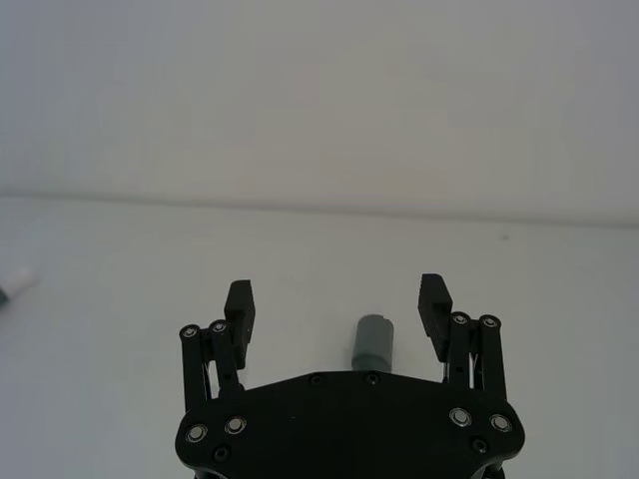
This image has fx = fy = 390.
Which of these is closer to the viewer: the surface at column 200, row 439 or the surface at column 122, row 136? The closer one is the surface at column 200, row 439.
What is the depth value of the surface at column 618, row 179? It's roughly 39.2 centimeters from the lens.
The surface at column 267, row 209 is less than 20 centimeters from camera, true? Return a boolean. false
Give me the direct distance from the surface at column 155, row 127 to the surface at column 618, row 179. Around 49.3 centimeters, point to point.
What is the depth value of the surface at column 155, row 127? Roughly 43.7 centimeters from the viewpoint.
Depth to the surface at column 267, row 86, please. Depth: 38.9 centimeters.
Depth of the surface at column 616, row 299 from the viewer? 34.8 centimeters from the camera.
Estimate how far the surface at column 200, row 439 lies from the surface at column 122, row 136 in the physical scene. Around 43.9 centimeters, point to point.
